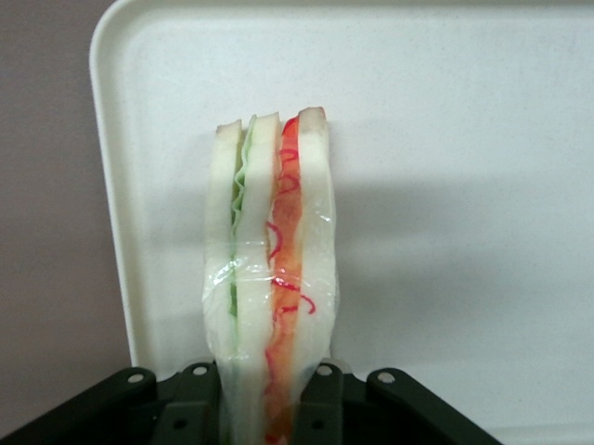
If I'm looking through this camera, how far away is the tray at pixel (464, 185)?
~0.193 m
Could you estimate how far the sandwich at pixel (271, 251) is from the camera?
~0.115 m
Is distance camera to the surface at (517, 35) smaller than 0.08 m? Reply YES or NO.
NO
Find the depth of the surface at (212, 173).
~0.133 m
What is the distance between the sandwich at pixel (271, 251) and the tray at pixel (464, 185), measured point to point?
~0.129 m
